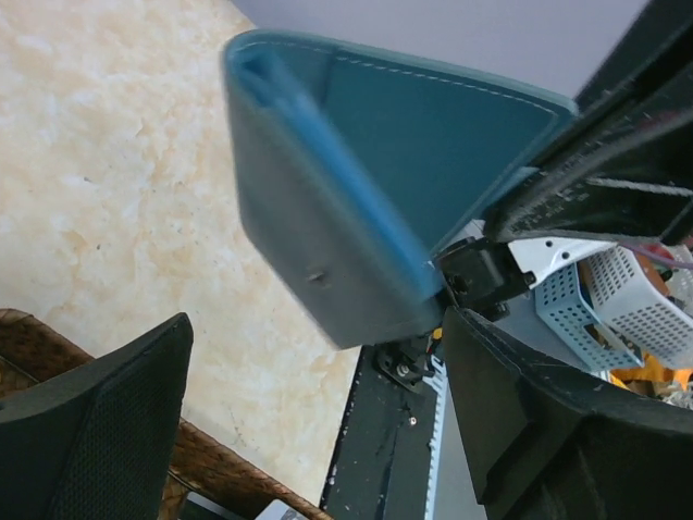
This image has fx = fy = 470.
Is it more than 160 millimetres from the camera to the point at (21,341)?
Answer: yes
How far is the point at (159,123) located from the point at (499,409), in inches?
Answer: I'd say 16.9 inches.
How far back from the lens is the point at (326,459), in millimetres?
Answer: It's roughly 412 millimetres from the lens.
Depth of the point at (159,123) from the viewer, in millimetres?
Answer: Its depth is about 444 millimetres.
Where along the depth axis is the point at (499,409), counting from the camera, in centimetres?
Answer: Around 11.2 centimetres.
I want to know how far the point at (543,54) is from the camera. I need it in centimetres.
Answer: I'd estimate 64.1 centimetres.
